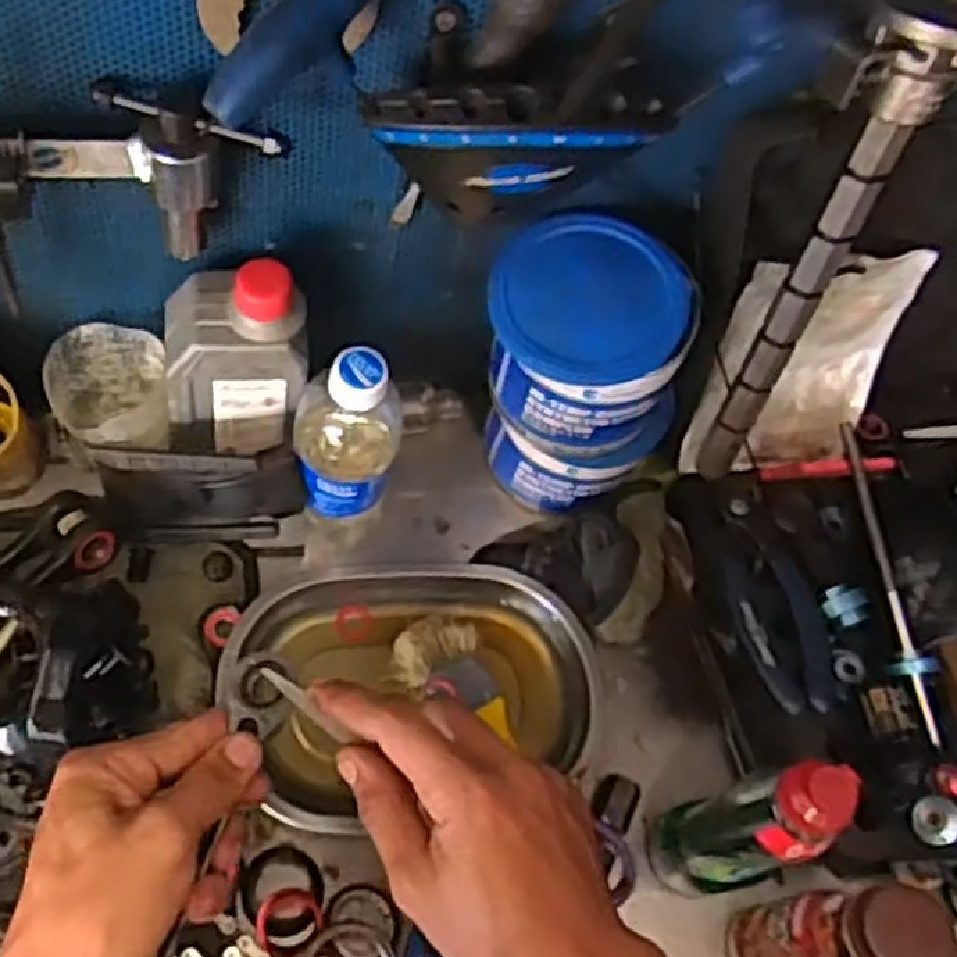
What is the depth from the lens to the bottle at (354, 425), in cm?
60.5
